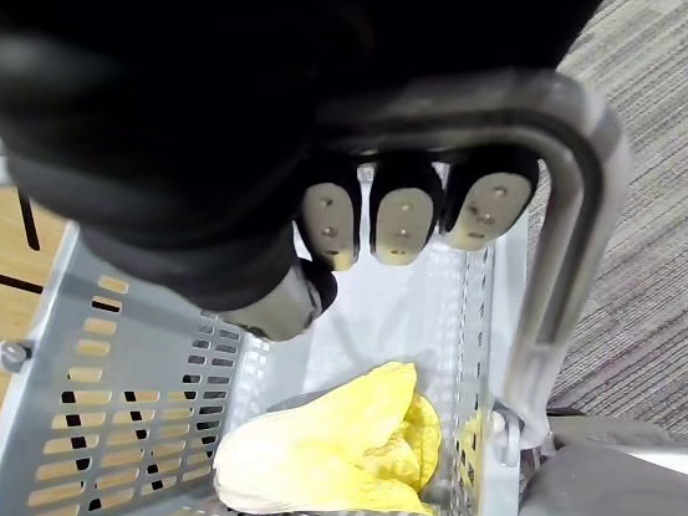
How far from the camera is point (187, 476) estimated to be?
302mm

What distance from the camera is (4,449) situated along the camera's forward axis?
0.617 ft

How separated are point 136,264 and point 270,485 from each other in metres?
0.288

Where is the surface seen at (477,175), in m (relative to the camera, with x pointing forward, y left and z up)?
(0.078, -0.027, 0.016)

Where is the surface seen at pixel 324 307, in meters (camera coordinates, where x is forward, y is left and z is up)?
(0.119, 0.006, -0.016)

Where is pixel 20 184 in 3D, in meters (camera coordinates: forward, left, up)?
(0.055, 0.048, 0.011)

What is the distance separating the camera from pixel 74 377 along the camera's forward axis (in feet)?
0.714

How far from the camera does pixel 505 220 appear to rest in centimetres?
9.0

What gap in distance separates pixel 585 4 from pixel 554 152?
2.0 centimetres

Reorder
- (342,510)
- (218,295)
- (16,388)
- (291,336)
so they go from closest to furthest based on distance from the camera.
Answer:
(218,295)
(291,336)
(16,388)
(342,510)

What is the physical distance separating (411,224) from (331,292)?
3.9 centimetres

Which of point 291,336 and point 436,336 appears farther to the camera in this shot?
point 436,336

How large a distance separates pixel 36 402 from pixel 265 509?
0.183 m

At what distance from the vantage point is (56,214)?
0.189 ft

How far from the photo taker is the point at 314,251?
106 millimetres

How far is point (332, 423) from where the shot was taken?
0.299 meters

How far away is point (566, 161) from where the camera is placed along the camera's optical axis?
0.063m

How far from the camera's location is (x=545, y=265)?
0.259ft

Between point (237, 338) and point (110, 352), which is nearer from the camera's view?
point (110, 352)

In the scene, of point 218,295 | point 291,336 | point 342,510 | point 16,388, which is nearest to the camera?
point 218,295

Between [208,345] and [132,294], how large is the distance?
0.093 meters

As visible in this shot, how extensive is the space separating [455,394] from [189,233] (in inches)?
11.70

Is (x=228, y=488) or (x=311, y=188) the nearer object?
(x=311, y=188)
